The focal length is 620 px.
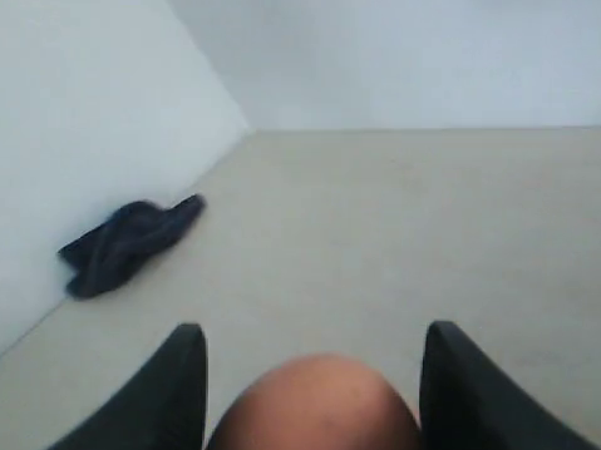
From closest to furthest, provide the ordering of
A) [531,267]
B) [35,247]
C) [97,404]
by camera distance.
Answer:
[531,267], [97,404], [35,247]

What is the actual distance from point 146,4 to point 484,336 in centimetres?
63.4

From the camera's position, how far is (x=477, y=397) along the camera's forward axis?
86 millimetres

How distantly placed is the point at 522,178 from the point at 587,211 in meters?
0.083

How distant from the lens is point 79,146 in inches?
31.72

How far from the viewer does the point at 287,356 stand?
0.335 ft

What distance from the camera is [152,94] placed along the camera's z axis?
855 millimetres

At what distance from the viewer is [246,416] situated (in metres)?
0.087

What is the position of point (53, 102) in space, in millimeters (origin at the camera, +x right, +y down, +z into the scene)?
(-305, -152, 773)

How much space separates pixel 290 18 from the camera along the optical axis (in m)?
0.696

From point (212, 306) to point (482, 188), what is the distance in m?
0.295

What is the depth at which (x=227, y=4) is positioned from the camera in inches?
29.43

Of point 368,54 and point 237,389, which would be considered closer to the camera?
point 237,389

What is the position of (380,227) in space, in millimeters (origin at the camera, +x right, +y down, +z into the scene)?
(79, 2, 602)

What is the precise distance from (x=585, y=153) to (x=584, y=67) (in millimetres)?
74

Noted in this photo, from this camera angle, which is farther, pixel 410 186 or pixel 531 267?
pixel 410 186

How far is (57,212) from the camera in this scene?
80.5 centimetres

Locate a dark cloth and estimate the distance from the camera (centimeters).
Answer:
(127, 243), 77.5 centimeters
